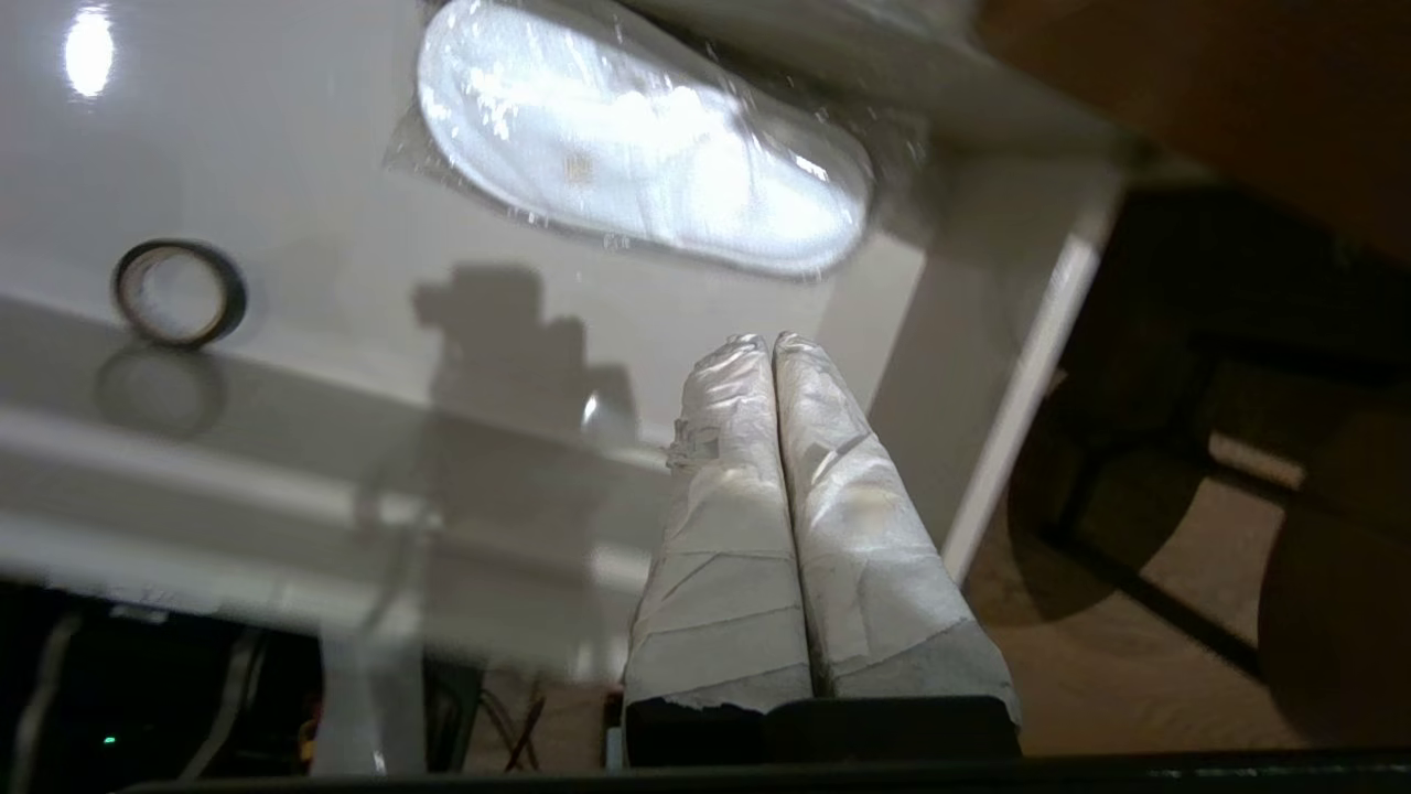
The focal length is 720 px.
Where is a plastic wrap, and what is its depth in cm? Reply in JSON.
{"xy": [580, 122], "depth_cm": 40.3}
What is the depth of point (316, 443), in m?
0.36
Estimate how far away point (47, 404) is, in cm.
32.1
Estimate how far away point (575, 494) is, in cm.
41.4
